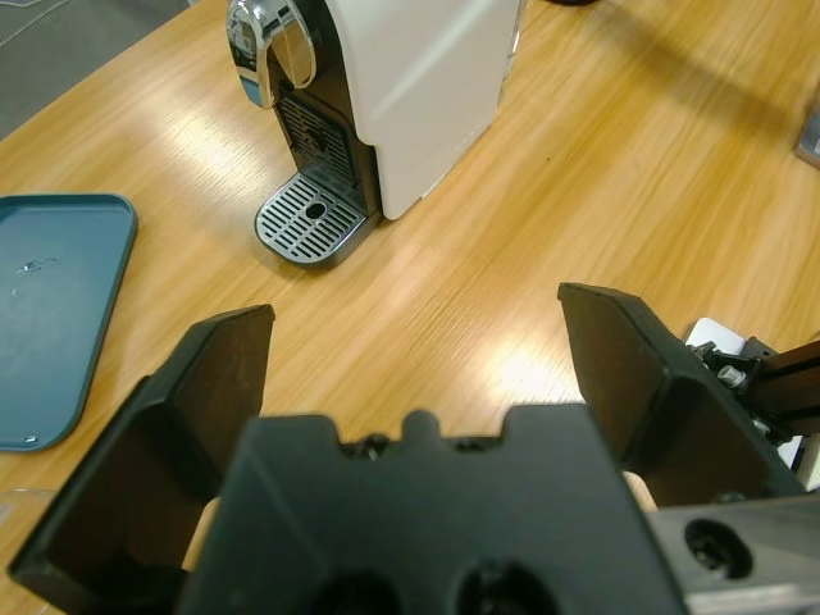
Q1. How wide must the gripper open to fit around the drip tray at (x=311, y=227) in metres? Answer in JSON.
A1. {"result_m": 0.088}

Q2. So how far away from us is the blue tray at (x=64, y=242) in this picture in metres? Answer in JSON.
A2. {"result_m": 0.353}

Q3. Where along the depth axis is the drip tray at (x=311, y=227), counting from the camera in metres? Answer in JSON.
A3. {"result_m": 0.334}

